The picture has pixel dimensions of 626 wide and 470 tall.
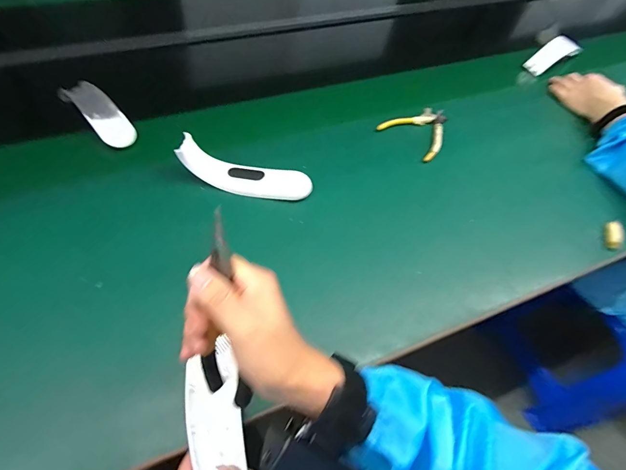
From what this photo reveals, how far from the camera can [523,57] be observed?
90.0 centimetres

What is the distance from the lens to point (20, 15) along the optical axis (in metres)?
0.904

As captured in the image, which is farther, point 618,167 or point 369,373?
point 618,167

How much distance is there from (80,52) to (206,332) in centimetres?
80.0

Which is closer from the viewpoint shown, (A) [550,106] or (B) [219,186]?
(B) [219,186]

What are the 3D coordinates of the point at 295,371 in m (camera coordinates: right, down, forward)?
(-0.014, 0.092, 0.246)

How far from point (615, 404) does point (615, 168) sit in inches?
25.15

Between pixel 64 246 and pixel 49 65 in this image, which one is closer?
pixel 64 246

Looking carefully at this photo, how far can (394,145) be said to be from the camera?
63.6cm

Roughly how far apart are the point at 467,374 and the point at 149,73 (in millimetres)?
1665

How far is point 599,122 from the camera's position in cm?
71.6

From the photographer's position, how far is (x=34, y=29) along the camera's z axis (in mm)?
962

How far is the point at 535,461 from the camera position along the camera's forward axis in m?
0.279

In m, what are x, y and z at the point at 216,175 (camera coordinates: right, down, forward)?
(-0.146, -0.089, 0.504)

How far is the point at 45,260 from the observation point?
544mm

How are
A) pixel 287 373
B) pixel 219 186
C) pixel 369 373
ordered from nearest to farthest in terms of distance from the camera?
pixel 287 373
pixel 369 373
pixel 219 186

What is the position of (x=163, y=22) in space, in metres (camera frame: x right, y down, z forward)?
(-0.556, -0.788, 1.196)

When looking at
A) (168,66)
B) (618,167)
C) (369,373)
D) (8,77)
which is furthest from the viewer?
(168,66)

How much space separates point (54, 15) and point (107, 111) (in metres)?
0.731

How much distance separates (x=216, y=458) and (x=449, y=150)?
579 millimetres

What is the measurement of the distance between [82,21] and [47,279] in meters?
0.943

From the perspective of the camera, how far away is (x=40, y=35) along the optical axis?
39.05 inches

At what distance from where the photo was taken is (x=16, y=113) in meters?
0.879
